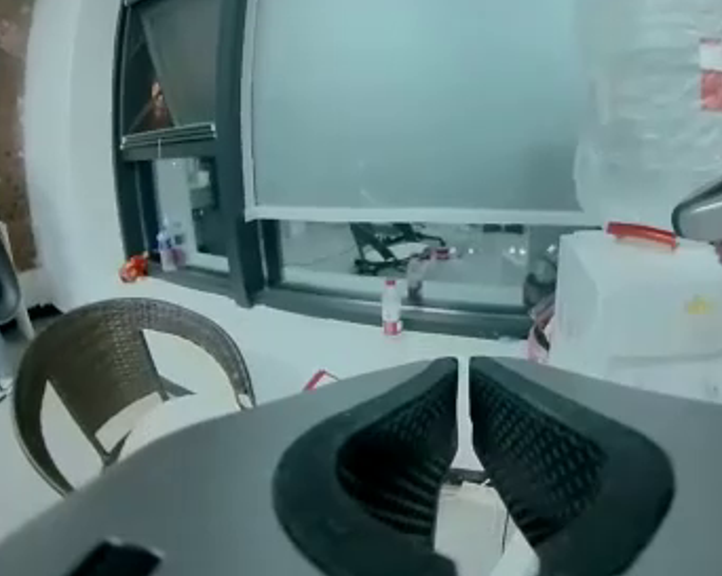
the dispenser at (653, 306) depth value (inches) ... 12
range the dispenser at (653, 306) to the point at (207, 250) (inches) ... 72
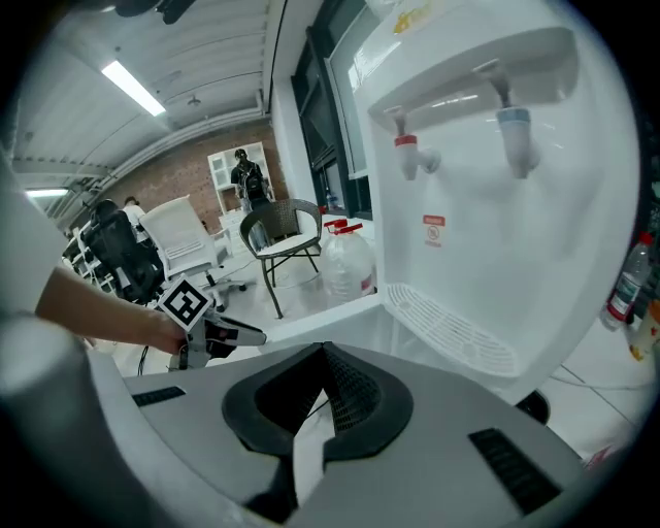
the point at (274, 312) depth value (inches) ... 40
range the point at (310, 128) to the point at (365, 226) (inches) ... 69
